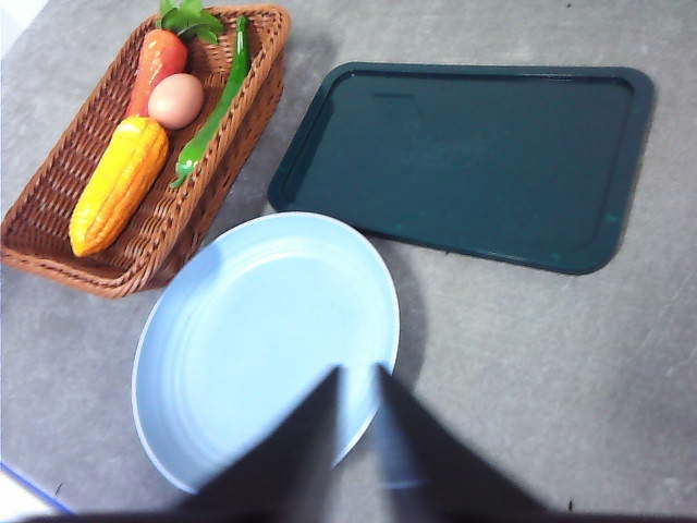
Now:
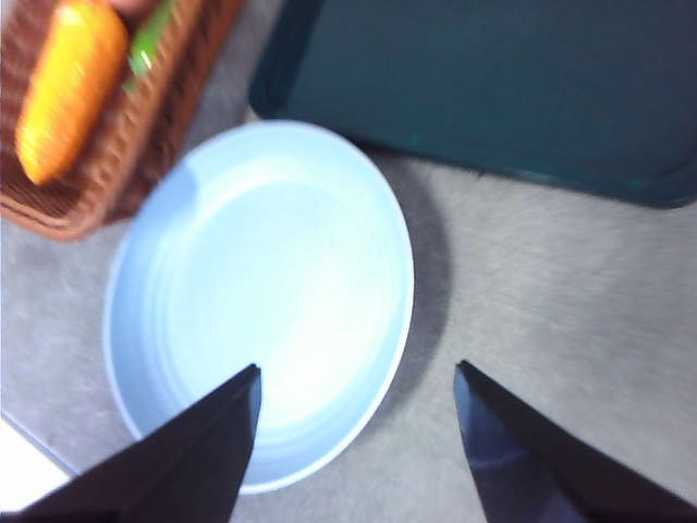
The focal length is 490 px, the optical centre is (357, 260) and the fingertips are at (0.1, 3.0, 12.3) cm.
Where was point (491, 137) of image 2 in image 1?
[454, 226]
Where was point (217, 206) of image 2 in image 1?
[235, 279]
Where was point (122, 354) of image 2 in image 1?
[146, 398]
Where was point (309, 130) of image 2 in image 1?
[319, 217]
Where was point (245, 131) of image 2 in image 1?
[266, 218]
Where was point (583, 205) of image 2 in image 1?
[521, 273]
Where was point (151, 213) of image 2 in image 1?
[181, 282]
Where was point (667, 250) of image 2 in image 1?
[580, 303]
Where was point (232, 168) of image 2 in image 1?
[252, 247]
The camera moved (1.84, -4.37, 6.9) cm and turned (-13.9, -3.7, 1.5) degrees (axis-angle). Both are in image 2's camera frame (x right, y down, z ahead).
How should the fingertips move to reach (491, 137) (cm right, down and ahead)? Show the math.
Same point in image 1: (454, 226)
Lens distortion: small
Without the rotation = (454, 226) rotated by (13.9, 3.7, -1.5) degrees = (491, 97)
Shift in y = 97 - 137 = -40 px
Pixels from centre = 97 - 260 = -163 px
Depth = (focal length * move down - pixels from centre * move ahead) / shift = (490 * (-4.37) - (-163) * 6.9) / (-40) = (-2141.3 - (-1124.7)) / (-40) = -1016.6 / (-40) = 25.4 cm
Right of the camera = (x - centre x) * depth / focal length = (491 - 357) * 25.4 / 490 = 6.9 cm
Down from the camera = (y - centre y) * depth / focal length = (137 - 260) * 25.4 / 490 = -6.4 cm
From the fingertips = (right, down, depth) - fingertips = (6.9, -6.4, 25.4) - (0.1, 3.0, 12.3) = (6.8, -9.4, 13.1) cm
Is that point where the fingertips would close? no
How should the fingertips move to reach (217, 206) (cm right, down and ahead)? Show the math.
Same point in image 1: (235, 279)
Lens distortion: small
Without the rotation = (235, 279) rotated by (13.9, 3.7, -1.5) degrees = (265, 162)
Shift in x = 265 - 217 = 48 px
Pixels from centre = 265 - 357 = -92 px
Depth = (focal length * move right - pixels from centre * move ahead) / shift = (490 * 1.84 - (-92) * 6.9) / 48 = (901.6 - (-634.8)) / 48 = 1536.4 / 48 = 32.0 cm
Right of the camera = (x - centre x) * depth / focal length = (217 - 357) * 32.0 / 490 = -9.1 cm
Down from the camera = (y - centre y) * depth / focal length = (206 - 260) * 32.0 / 490 = -3.5 cm
From the fingertips = (right, down, depth) - fingertips = (-9.1, -3.5, 32.0) - (0.1, 3.0, 12.3) = (-9.2, -6.5, 19.7) cm
Is that point where the fingertips would close? no
